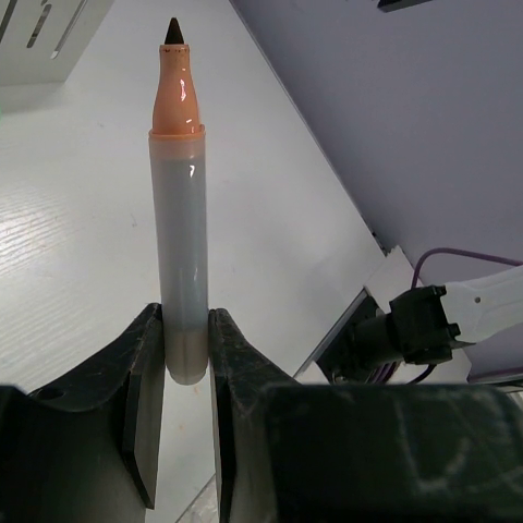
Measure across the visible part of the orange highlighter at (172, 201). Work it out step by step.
Physical span ≈ 1.3 cm
Endpoints: (154, 202), (205, 201)
Apparent span = √((205 - 154)² + (202 - 201)²) = 51 px
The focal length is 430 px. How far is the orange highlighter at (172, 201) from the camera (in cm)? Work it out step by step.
Distance from the camera = focal length · physical span / apparent span = 430 · 1.3 / 51 = 11.0 cm
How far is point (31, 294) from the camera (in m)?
0.338
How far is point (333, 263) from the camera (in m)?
0.643
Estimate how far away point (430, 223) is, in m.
0.754
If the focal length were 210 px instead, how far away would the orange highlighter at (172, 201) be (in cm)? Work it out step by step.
Distance from the camera = focal length · physical span / apparent span = 210 · 1.3 / 51 = 5.4 cm
